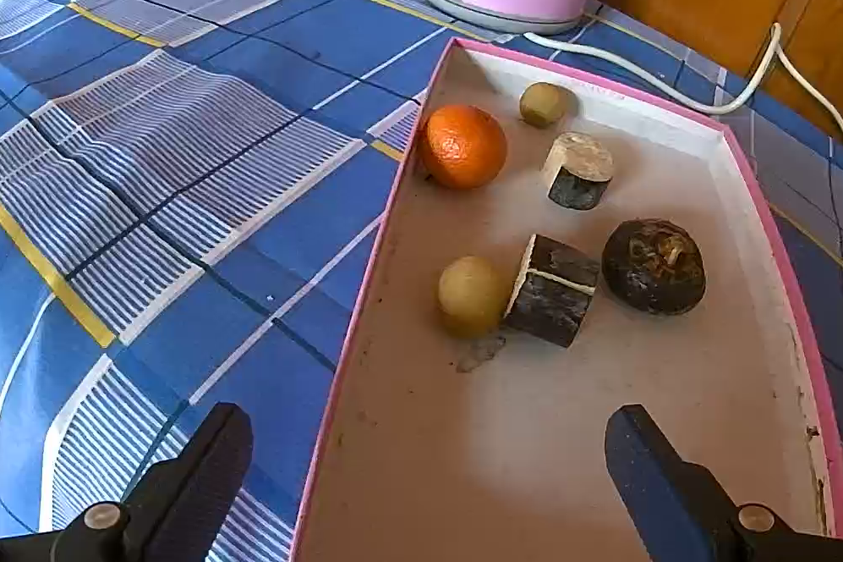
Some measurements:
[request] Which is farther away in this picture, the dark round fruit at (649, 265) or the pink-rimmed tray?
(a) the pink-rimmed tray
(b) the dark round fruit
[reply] b
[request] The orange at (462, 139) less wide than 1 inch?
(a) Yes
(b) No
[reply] b
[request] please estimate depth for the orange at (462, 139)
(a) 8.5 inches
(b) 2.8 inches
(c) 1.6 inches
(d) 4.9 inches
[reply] a
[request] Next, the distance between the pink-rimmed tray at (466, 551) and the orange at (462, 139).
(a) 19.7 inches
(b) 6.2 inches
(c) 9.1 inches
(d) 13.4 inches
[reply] b
